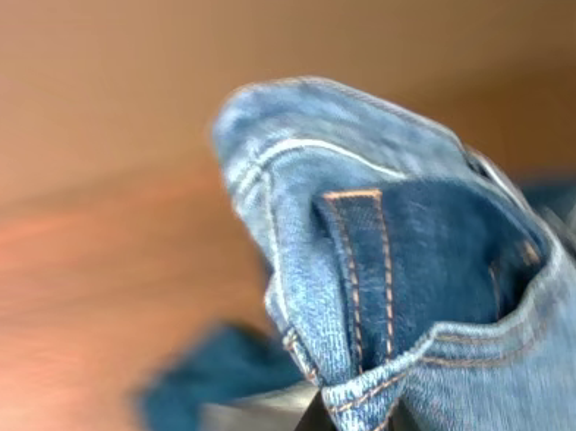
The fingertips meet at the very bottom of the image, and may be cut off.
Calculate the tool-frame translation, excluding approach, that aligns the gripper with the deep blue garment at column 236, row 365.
To line the gripper up with the deep blue garment at column 236, row 365 in its own frame, it should move 7.8cm left and 13.4cm down.
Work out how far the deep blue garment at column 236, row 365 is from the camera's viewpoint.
The camera is 31.0cm from the deep blue garment at column 236, row 365.
